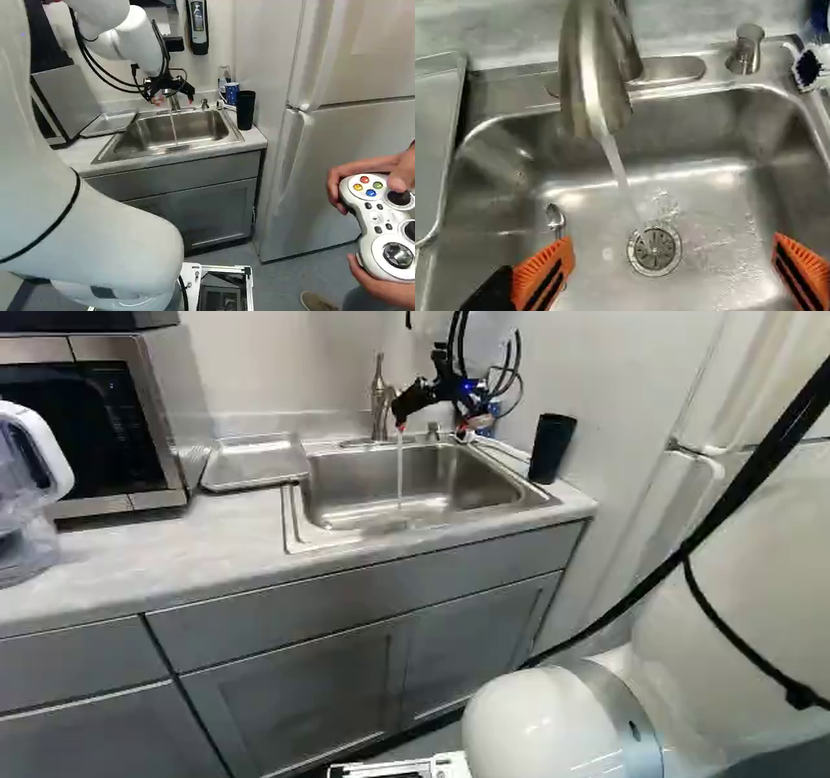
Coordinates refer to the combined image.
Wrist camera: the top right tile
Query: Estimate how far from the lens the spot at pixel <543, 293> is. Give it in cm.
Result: 14.7 cm
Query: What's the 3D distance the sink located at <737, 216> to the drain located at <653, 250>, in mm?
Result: 191 mm
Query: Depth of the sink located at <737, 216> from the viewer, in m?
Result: 0.491 m
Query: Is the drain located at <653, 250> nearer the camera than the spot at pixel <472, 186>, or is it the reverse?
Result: the spot at pixel <472, 186>
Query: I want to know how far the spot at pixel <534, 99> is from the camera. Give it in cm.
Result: 45.2 cm
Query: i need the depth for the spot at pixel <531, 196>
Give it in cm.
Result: 55.5 cm
